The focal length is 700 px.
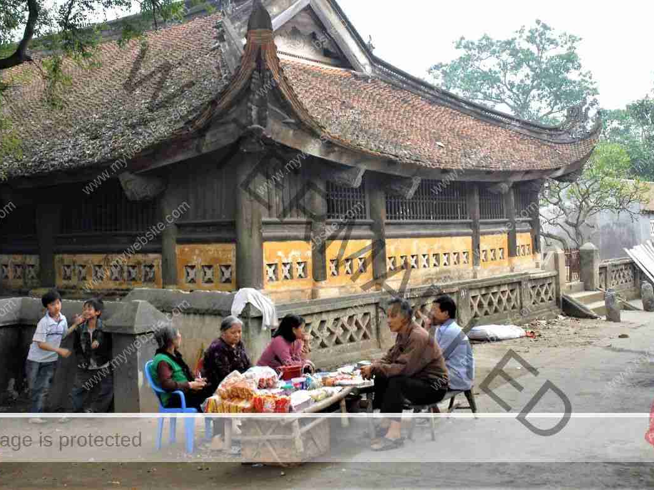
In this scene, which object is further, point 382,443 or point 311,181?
point 311,181

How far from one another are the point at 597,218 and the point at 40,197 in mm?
25522

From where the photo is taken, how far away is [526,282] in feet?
52.7

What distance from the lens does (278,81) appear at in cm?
846

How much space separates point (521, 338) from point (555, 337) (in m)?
0.74

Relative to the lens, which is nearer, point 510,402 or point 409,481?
point 409,481

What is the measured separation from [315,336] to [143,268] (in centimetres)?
293

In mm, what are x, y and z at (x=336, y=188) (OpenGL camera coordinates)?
(161, 902, -11219)

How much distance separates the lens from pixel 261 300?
27.6 ft

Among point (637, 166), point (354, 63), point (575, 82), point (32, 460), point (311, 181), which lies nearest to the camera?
point (32, 460)

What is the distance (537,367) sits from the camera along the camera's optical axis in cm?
1098

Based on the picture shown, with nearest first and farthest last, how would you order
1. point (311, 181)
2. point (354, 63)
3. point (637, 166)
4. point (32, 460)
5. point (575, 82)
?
1. point (32, 460)
2. point (311, 181)
3. point (354, 63)
4. point (637, 166)
5. point (575, 82)

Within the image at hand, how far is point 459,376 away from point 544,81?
4539 centimetres

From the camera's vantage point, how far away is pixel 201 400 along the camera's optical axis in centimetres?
660

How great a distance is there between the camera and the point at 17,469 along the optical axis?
20.7 feet

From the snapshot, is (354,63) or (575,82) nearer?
(354,63)

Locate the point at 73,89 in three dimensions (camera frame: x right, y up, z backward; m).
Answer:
(-5.00, 3.08, -13.98)

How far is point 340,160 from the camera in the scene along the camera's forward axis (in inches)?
396

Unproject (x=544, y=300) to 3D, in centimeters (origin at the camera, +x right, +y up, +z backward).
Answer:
(530, -134, -1692)

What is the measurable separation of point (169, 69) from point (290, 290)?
16.7 ft

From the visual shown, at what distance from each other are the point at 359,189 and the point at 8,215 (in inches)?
259

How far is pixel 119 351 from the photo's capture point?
7.86 meters

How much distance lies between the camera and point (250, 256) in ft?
31.2
